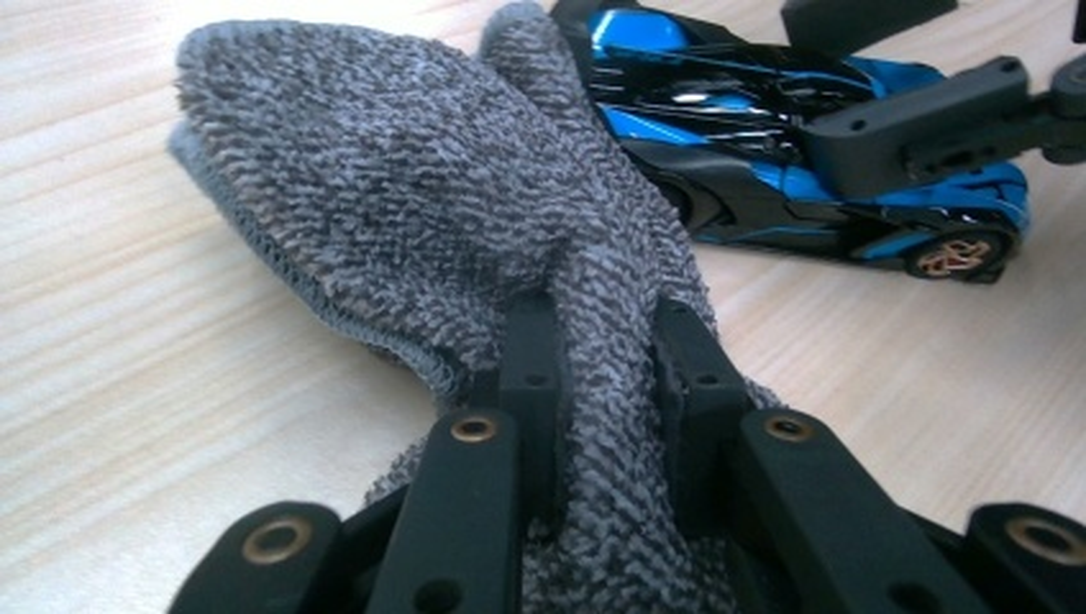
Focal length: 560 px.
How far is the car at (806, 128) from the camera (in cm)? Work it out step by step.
Physical size ≈ 5.4 cm
Edge pixels: (781, 250), (822, 57)
Size in pixels = √((822 − 781)² + (250 − 57)²) = 197 px
Depth = focal length × physical size / size in pixels = 560 × 5.4 / 197 = 15.4 cm
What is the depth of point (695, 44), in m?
0.153
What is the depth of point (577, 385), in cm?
7.9
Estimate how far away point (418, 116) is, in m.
0.086
